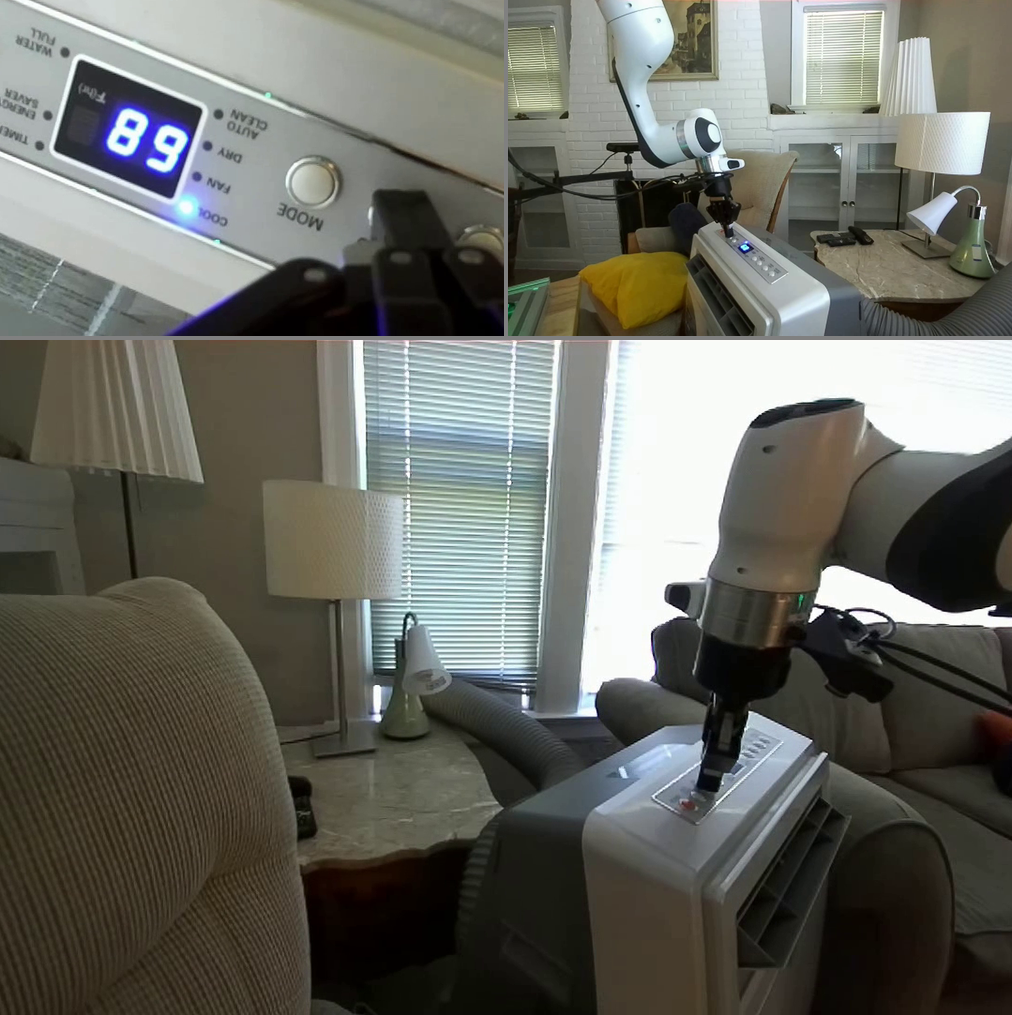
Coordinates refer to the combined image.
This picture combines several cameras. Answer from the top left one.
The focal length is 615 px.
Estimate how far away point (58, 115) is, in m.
0.185
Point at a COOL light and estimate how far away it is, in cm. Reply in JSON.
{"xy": [184, 207], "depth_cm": 18.5}
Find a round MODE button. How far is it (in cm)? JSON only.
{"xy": [313, 182], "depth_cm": 17.6}
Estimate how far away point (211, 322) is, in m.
0.105
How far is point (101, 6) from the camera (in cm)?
17.6
